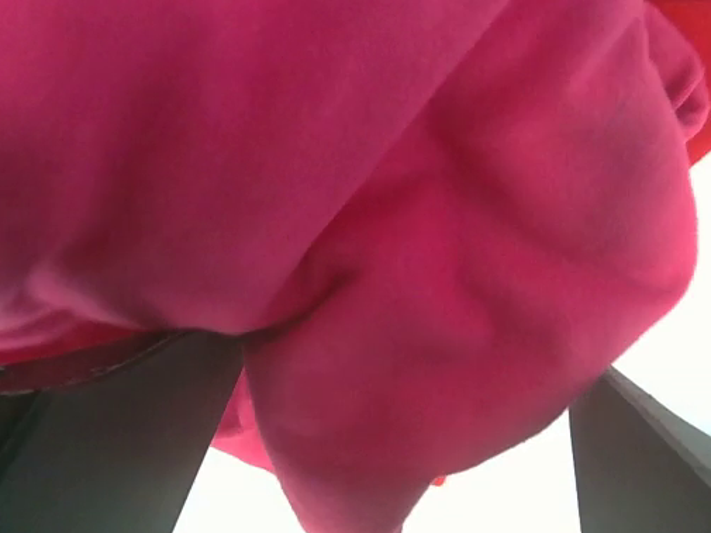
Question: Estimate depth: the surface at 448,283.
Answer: It's 10.7 cm away.

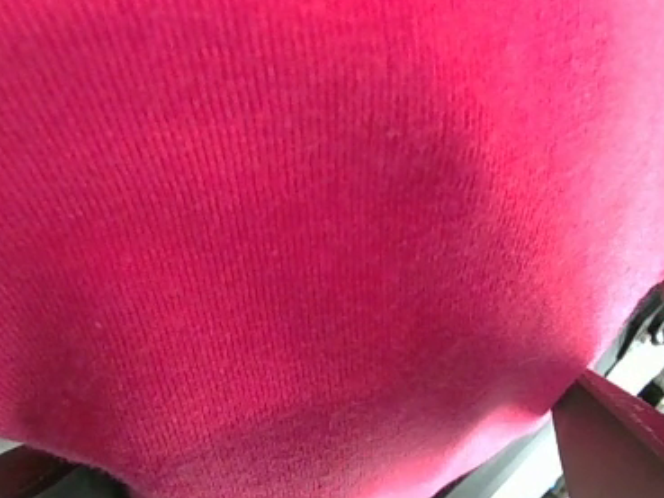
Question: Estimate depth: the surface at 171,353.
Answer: It's 7.6 cm away.

